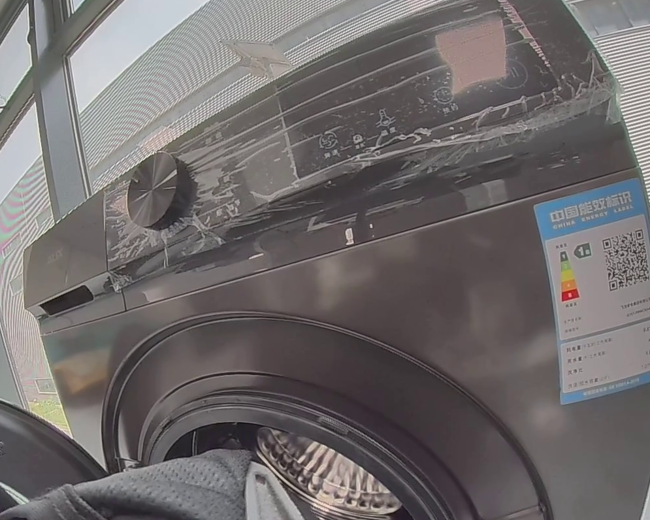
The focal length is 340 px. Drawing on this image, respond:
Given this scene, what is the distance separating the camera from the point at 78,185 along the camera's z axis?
1.123 metres

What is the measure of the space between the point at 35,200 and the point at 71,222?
5.381ft

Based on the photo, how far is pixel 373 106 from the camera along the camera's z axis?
0.189 metres

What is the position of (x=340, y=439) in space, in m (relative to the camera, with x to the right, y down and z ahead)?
(0.015, 0.123, 0.220)

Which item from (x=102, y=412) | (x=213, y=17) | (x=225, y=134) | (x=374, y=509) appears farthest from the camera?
(x=213, y=17)

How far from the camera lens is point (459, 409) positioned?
7.64 inches

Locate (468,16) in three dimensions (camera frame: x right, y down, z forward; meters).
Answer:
(0.089, -0.136, 0.172)

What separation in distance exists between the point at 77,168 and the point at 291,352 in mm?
1410

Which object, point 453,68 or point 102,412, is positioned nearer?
point 453,68

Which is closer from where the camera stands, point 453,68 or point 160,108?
point 453,68

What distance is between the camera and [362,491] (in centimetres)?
51.9

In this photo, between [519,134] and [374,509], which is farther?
[374,509]

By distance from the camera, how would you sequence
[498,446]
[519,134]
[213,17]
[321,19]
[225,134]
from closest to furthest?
[519,134]
[498,446]
[225,134]
[321,19]
[213,17]

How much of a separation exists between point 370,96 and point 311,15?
2.860ft

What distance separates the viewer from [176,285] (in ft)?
0.792

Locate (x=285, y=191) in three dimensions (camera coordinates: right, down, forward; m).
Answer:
(-0.023, -0.041, 0.202)

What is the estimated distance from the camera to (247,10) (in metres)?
0.904

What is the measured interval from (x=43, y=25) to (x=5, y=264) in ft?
4.823

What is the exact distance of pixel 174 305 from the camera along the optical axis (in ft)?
0.809

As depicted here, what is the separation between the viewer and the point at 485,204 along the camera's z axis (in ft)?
0.584

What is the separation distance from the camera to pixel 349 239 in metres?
0.200

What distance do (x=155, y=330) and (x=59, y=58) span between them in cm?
173.0

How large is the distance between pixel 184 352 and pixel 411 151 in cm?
22.1
